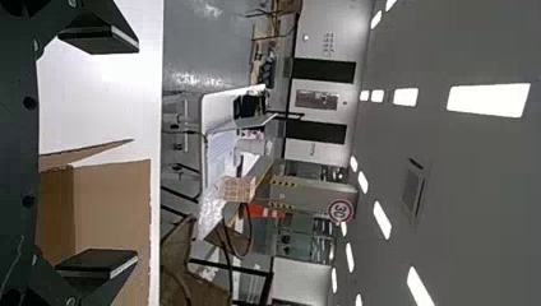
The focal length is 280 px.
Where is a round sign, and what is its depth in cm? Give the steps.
Position in the image: (340, 209)
Edges: (328, 211), (352, 211)
Size in pixels = 352 − 328 = 24 px
Actual size ≈ 42.9 cm
Distance = focal length × actual size / size in pixels = 280 × 42.9 / 24 = 500.5 cm
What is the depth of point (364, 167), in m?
7.685
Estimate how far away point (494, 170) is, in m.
2.389
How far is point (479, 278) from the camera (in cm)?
242.3
